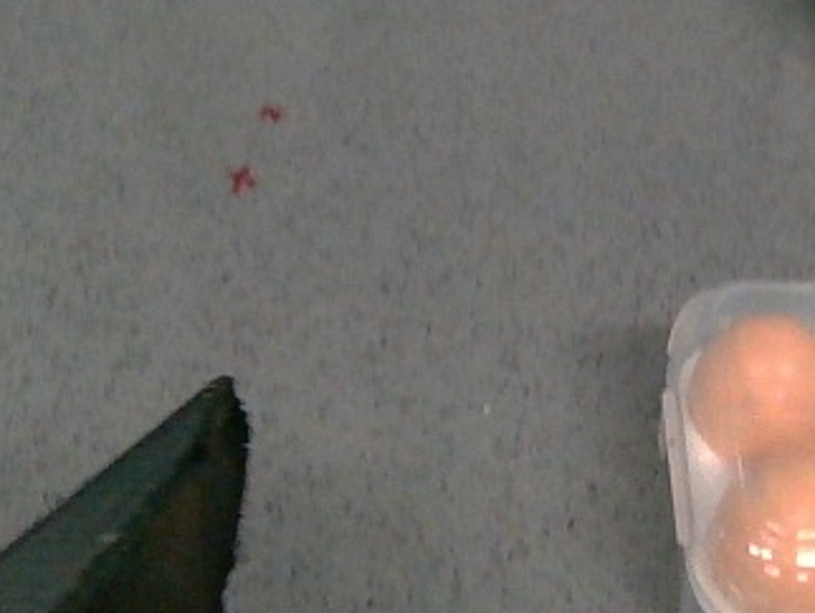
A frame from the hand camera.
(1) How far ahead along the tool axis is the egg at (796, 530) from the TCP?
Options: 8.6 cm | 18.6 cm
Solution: 8.6 cm
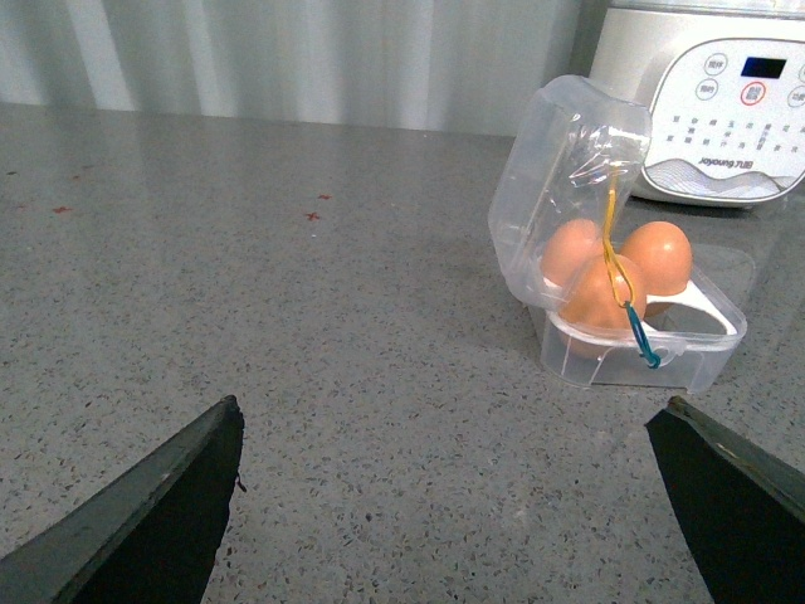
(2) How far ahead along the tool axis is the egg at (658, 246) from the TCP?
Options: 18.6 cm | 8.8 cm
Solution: 18.6 cm
